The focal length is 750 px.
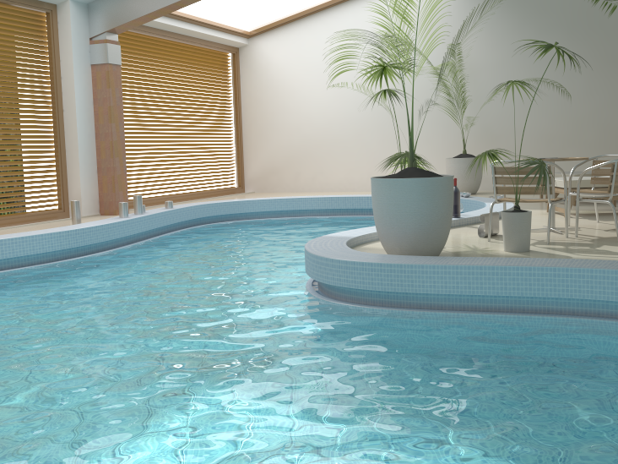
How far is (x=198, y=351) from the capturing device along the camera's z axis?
173 inches

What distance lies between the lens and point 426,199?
560 cm

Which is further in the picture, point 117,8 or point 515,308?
point 117,8

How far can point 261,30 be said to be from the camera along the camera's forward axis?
15.1 meters

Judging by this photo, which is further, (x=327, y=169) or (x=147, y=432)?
(x=327, y=169)

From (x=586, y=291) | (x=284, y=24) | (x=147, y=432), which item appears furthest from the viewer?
(x=284, y=24)

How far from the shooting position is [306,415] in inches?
129

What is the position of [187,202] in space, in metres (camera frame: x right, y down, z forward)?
(-2.14, -0.53, 13.38)

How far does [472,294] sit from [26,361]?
279 centimetres

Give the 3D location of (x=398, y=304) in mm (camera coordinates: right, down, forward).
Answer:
(642, 517, 5328)

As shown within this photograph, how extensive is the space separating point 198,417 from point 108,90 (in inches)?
334

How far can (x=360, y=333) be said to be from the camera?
4642 millimetres

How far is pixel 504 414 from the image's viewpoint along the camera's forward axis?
10.4 feet

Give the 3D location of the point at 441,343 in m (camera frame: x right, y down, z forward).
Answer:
(0.77, 0.65, 4.33)

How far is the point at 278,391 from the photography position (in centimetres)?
360

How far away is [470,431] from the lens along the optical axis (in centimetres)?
300

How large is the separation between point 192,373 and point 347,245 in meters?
2.75

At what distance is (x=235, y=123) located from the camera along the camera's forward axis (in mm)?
15603

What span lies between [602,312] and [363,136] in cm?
1023

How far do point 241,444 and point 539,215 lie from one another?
6684mm

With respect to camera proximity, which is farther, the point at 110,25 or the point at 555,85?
the point at 555,85

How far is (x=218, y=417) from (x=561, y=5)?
11.9 metres

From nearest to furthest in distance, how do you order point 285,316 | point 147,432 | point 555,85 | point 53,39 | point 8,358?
point 147,432 → point 8,358 → point 285,316 → point 53,39 → point 555,85
